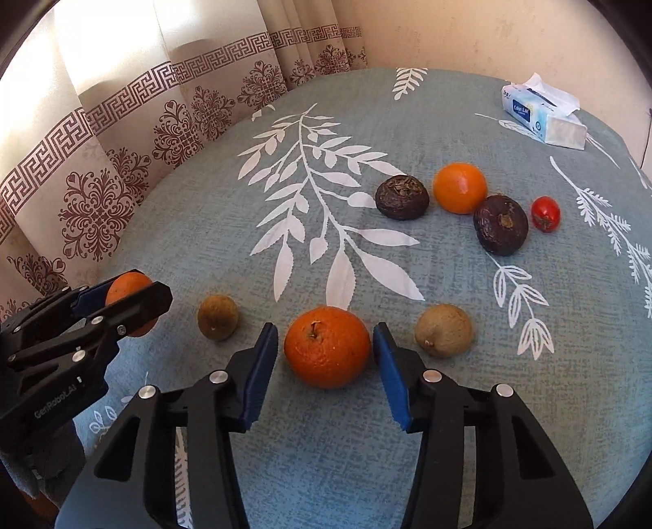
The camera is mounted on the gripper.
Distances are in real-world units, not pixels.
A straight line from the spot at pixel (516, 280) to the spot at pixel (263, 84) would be 59.2 centimeters long.
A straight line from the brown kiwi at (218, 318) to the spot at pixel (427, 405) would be 11.7 centimeters long.
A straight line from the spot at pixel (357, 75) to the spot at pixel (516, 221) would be 47.5 centimeters long.
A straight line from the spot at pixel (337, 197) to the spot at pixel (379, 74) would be 39.6 centimeters long.
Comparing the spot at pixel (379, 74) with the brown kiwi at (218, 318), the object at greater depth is the spot at pixel (379, 74).
